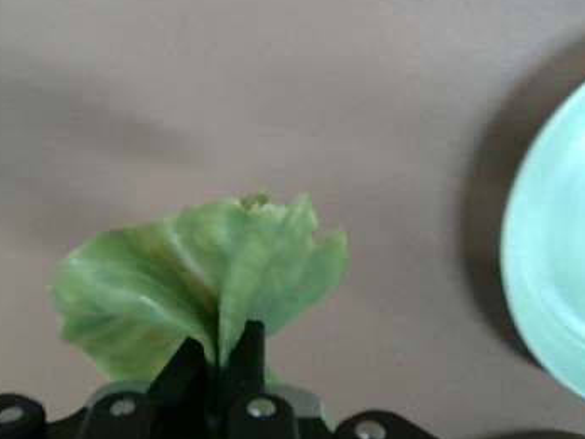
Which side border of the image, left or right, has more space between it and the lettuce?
right

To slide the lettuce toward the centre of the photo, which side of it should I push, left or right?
left

